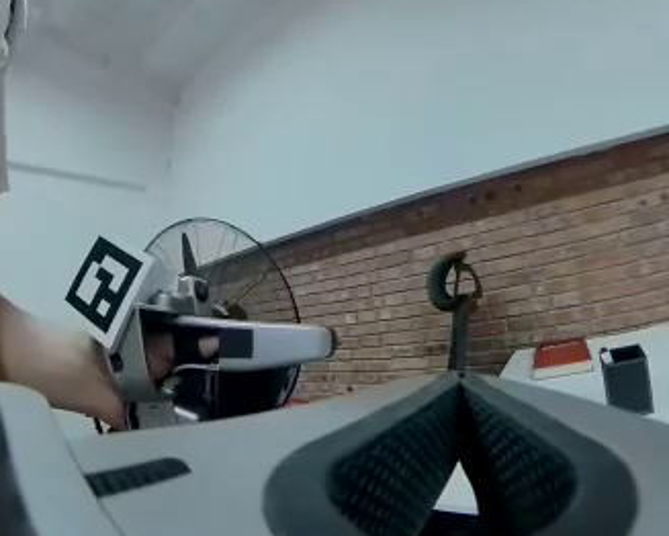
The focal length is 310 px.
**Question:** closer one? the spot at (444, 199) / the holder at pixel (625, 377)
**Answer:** the holder at pixel (625, 377)

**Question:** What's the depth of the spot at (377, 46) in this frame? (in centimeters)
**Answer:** around 127 centimetres

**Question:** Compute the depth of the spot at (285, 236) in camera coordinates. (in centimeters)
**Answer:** around 169 centimetres

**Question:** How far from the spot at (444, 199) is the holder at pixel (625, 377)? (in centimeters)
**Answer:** around 97 centimetres

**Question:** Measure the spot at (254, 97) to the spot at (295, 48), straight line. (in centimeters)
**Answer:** around 41 centimetres

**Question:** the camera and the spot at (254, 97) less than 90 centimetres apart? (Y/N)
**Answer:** N

